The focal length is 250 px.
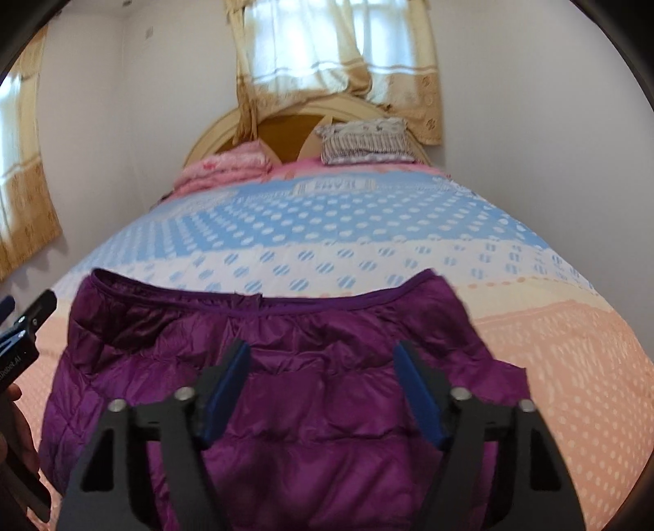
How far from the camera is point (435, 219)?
569 millimetres

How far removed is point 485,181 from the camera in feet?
4.864

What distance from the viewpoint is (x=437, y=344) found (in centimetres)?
20.6

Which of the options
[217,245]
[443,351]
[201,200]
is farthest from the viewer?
[201,200]

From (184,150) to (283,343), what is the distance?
6.548 feet

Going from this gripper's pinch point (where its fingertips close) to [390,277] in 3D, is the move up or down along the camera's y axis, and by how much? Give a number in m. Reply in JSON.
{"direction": "up", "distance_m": 0.039}

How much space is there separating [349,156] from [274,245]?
3.370ft

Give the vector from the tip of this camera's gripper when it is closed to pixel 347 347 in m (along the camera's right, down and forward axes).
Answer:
(0.024, 0.025, 0.087)

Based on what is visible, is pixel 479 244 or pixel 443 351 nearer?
pixel 443 351

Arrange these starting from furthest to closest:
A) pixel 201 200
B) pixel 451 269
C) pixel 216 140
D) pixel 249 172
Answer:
pixel 216 140 > pixel 249 172 > pixel 201 200 > pixel 451 269

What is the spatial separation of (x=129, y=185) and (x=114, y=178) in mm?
192

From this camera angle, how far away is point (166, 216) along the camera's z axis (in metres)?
0.922

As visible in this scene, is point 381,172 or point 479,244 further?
point 381,172

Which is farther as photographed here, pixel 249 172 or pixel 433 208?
pixel 249 172

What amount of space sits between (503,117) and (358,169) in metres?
1.244

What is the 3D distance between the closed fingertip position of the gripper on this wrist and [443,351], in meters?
0.139

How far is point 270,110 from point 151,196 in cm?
131.0

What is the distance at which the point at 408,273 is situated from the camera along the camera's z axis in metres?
0.397

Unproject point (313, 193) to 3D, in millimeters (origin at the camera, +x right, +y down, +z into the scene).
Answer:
(-19, -292, 827)

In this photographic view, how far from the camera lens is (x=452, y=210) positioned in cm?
61.9

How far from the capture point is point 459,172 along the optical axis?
1.512m

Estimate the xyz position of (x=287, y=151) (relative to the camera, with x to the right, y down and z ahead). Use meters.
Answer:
(-0.218, -0.870, 1.556)

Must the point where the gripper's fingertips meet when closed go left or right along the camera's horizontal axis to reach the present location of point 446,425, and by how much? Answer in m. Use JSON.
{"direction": "right", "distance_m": 0.037}

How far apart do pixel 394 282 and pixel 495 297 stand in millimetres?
167

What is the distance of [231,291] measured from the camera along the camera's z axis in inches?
15.95

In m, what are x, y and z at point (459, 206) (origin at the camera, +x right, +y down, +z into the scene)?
(0.423, -0.218, 0.650)

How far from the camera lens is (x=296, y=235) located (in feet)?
1.838
